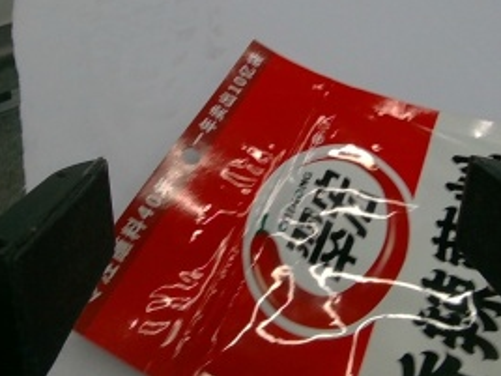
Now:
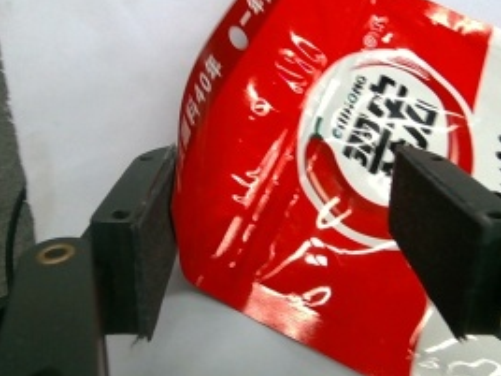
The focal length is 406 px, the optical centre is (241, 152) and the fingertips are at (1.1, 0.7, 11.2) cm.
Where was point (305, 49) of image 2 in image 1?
[255, 154]
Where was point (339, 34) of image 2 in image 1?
[289, 136]
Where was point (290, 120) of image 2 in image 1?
[238, 219]
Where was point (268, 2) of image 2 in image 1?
[220, 120]
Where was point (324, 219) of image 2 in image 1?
[263, 311]
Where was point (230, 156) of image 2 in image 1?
[176, 258]
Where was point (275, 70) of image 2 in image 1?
[224, 177]
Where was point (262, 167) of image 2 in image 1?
[208, 264]
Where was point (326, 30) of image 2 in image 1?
[276, 134]
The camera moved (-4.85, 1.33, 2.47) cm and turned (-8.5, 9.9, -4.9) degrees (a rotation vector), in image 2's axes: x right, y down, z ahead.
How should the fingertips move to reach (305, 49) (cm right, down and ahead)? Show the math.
Match in image 1: (255, 154)
Lens distortion: small
Corrected for the turn = (255, 154) rotated by (8.5, -9.9, 4.9) degrees = (187, 91)
Disparity in x = 187 - 305 = -118 px
Pixels from centre = 187 - 241 = -54 px
Depth = (focal length · move right - pixels from centre · move ahead) / disparity = (406 · (-4.85) - (-54) · 2.47) / (-118) = (-1969.1 - (-133.38)) / (-118) = -1835.72 / (-118) = 15.6 cm
Right of the camera = (x - centre x) · depth / focal length = (305 - 241) · 15.6 / 406 = 2.5 cm
Down from the camera = (y - centre y) · depth / focal length = (49 - 152) · 15.6 / 406 = -4.0 cm
From the fingertips = (right, down, depth) - fingertips = (2.5, -4.0, 15.6) - (1.1, 0.7, 11.2) = (1.4, -4.7, 4.4) cm
Between the fingers? no
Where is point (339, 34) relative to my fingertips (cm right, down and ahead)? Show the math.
Match in image 1: (289, 136)
Lens distortion: small
Corrected for the turn = (289, 136) rotated by (8.5, -9.9, 4.9) degrees = (223, 76)
Disparity in x = 223 - 339 = -116 px
Pixels from centre = 223 - 241 = -18 px
Depth = (focal length · move right - pixels from centre · move ahead) / disparity = (406 · (-4.85) - (-18) · 2.47) / (-116) = (-1969.1 - (-44.46)) / (-116) = -1924.64 / (-116) = 16.6 cm
Right of the camera = (x - centre x) · depth / focal length = (339 - 241) · 16.6 / 406 = 4.0 cm
Down from the camera = (y - centre y) · depth / focal length = (34 - 152) · 16.6 / 406 = -4.8 cm
From the fingertips = (right, down, depth) - fingertips = (4.0, -4.8, 16.6) - (1.1, 0.7, 11.2) = (2.9, -5.5, 5.4) cm
Between the fingers? no
